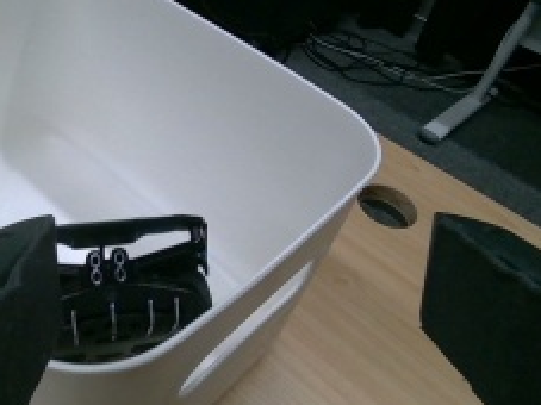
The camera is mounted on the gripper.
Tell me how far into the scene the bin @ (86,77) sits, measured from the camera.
34.1 cm
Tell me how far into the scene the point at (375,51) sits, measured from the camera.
211.7 cm
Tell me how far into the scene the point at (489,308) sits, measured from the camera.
8.3 cm
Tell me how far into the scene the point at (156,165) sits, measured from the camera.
34.5 cm
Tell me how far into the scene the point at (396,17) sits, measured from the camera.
223.3 cm
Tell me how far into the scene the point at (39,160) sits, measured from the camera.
35.9 cm
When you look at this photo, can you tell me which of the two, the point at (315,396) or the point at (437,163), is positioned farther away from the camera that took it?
the point at (437,163)
